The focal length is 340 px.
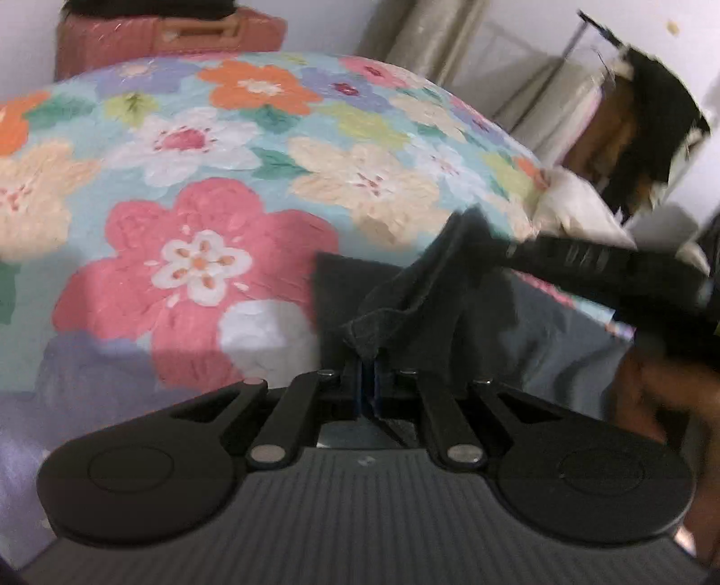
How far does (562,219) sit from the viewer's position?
0.420 metres

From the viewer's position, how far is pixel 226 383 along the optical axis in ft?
0.479

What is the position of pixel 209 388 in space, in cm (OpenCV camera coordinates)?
(-7.3, 5.1, 14.1)

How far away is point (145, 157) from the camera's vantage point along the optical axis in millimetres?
211

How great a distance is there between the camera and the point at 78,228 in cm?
15.4

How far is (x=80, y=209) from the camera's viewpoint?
0.531 ft

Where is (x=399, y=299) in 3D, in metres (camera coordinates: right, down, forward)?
(0.020, 0.011, 0.185)

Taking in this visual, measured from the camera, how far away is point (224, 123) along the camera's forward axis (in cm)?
27.5

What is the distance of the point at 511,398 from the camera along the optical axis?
0.082 metres

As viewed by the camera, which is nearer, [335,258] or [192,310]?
[192,310]

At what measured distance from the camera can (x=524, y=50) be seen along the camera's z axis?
1.014 m

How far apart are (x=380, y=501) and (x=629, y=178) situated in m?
1.208

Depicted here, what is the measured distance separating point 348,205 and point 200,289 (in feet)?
0.453

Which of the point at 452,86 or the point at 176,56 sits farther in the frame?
the point at 452,86

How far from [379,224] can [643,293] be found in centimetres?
20.2

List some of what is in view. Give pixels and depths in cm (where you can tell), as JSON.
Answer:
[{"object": "dark grey garment", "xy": [450, 288]}, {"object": "pink suitcase", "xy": [170, 36], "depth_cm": 34.0}, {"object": "flowered bedspread", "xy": [202, 189], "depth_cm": 21.4}]

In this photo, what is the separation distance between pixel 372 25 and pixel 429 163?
3.574ft
